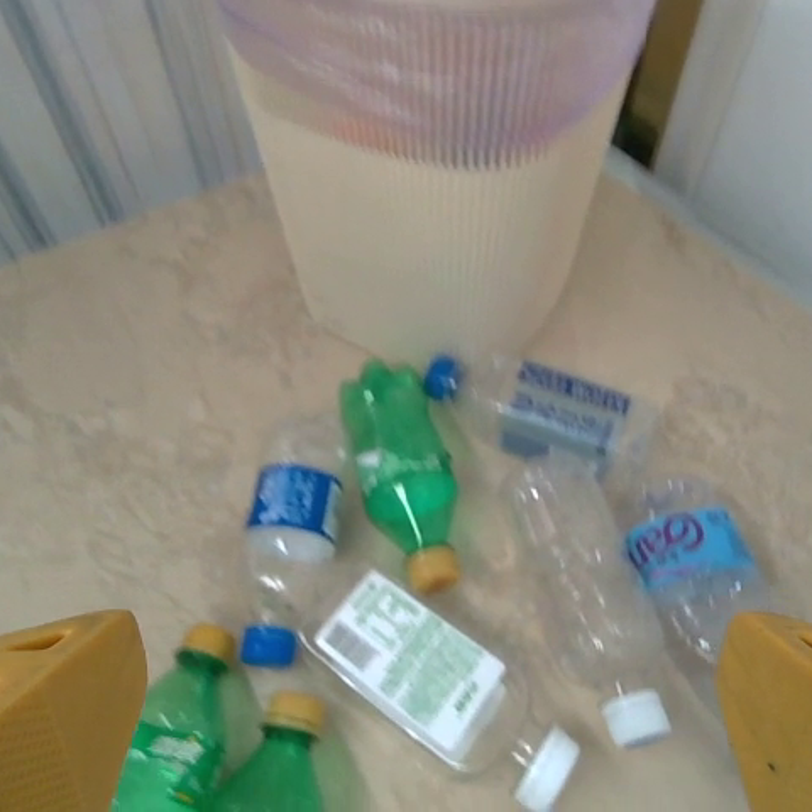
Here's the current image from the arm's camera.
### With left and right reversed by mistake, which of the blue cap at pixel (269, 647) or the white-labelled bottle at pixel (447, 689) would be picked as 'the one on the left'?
the white-labelled bottle

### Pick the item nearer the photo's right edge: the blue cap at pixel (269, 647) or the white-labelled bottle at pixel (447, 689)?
the white-labelled bottle

